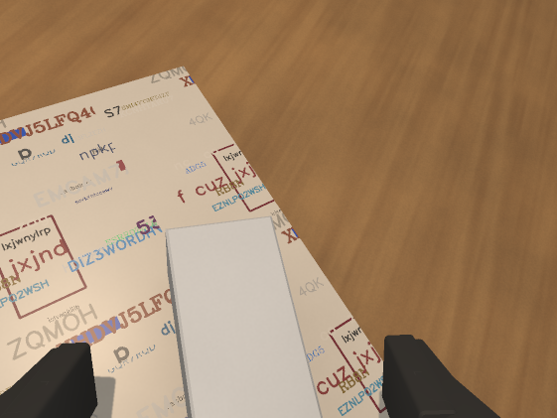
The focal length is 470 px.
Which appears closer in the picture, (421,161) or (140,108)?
(140,108)

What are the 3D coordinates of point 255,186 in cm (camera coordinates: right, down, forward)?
(-0.8, -0.8, 17.3)

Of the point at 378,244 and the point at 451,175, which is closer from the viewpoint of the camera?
the point at 378,244

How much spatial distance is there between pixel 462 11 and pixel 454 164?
0.369 feet

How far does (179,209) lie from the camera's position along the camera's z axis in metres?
0.16

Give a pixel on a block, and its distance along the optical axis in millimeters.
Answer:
[240, 341], 113 millimeters

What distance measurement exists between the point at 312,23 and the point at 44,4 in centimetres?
12.5

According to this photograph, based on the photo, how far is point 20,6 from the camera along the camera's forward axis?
20.8 cm

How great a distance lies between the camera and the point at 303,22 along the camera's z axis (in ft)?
0.78

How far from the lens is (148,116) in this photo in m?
0.18

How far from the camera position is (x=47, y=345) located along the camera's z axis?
0.441ft

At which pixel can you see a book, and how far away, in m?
(103, 261), 0.149 m

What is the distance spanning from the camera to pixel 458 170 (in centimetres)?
21.0

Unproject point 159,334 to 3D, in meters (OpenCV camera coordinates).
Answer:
(-0.036, 0.038, 0.142)

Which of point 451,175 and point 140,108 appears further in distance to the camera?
point 451,175

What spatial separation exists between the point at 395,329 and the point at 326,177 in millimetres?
66

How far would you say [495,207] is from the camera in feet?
0.67

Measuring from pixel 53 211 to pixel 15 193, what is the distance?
0.55 inches

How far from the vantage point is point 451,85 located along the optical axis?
0.24 meters
